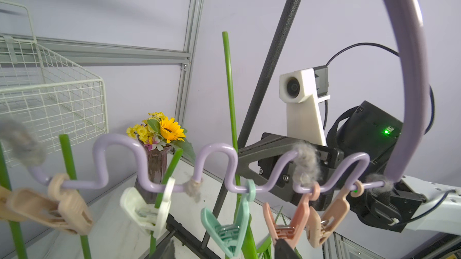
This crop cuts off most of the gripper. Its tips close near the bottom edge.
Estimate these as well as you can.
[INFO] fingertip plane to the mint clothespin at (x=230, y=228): 0.030m
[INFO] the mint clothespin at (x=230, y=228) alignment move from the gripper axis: 0.003m right / 0.020m down
